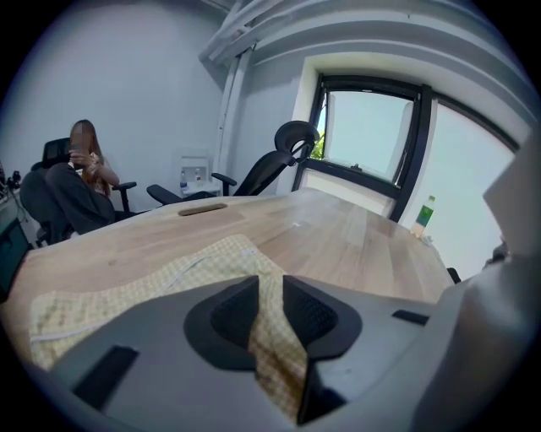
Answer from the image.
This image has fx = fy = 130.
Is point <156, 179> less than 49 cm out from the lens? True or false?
False
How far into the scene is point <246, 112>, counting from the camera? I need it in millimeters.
1129 mm
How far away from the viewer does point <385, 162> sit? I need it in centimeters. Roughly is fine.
88 cm
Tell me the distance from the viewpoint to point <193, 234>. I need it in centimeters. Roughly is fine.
19 cm
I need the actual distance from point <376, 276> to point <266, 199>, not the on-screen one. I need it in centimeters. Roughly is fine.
35 cm
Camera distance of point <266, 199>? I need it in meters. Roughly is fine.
0.41 m
